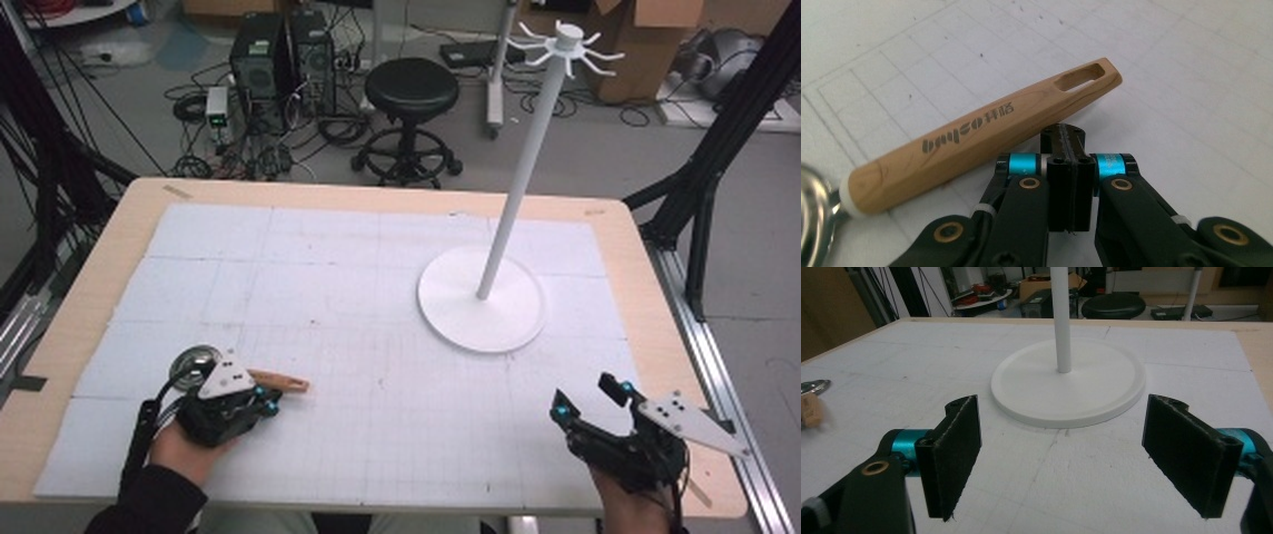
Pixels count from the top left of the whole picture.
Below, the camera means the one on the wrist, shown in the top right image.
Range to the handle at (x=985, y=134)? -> 0.099 m.
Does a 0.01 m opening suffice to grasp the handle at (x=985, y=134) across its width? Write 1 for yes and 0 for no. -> 0
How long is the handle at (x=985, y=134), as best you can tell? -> Roughly 0.120 m.
